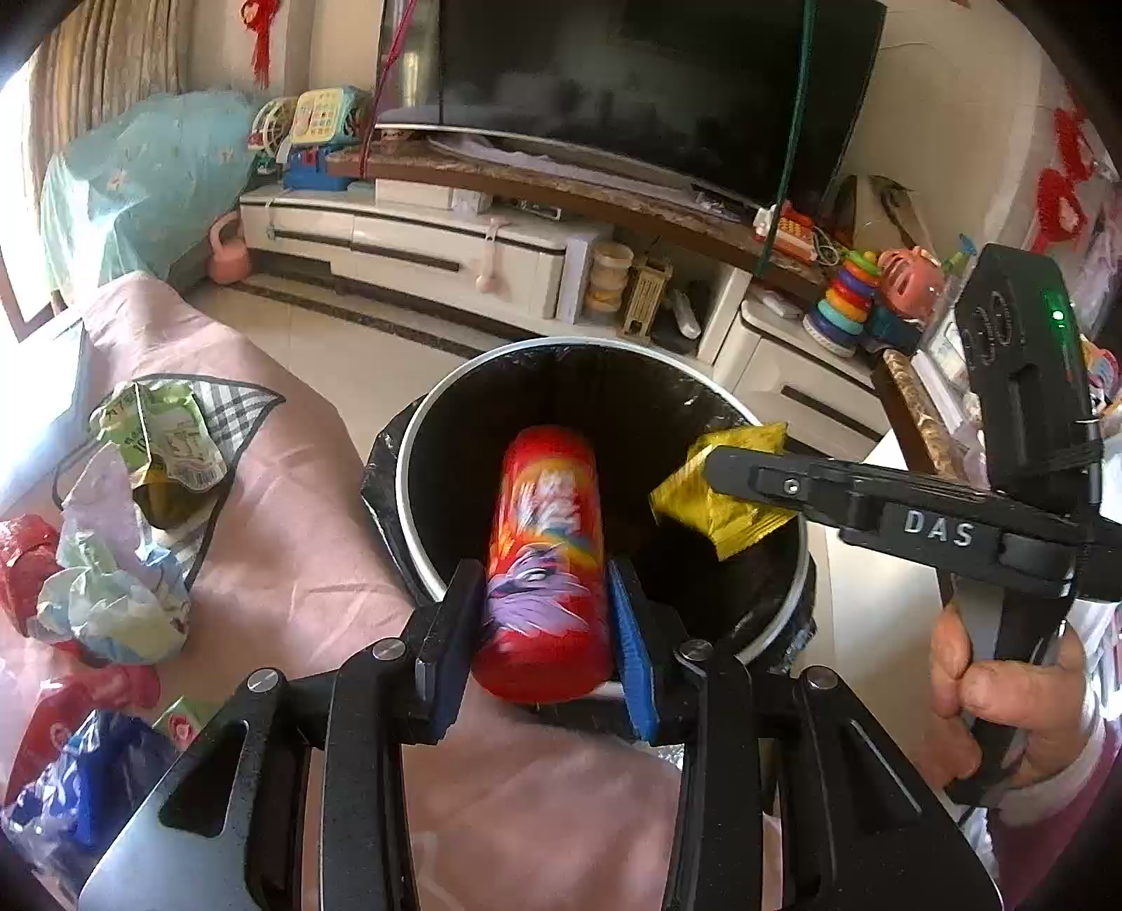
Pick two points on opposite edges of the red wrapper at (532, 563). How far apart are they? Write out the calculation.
True size ≈ 3.1 cm
Endpoints: (489, 557), (603, 574)
Size in the image = √((603 − 489)² + (574 − 557)²) = 115 px
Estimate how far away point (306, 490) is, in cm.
18.1
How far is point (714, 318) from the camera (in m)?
0.918
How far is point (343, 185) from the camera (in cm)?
97.1
